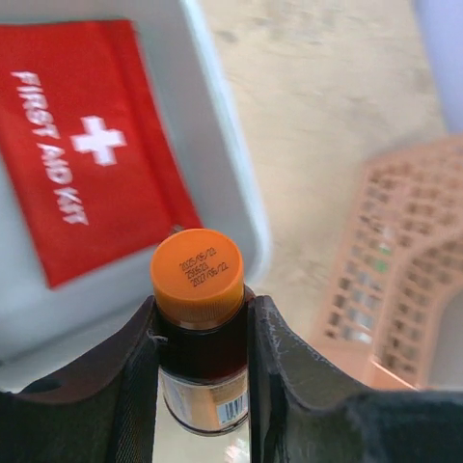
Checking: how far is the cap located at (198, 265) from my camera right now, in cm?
Somewhere near 12.0 cm.
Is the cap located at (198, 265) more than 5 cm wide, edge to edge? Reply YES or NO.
NO.
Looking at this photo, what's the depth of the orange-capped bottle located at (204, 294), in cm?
I'd say 11.3 cm.
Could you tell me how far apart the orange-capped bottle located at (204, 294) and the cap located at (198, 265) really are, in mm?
~10 mm
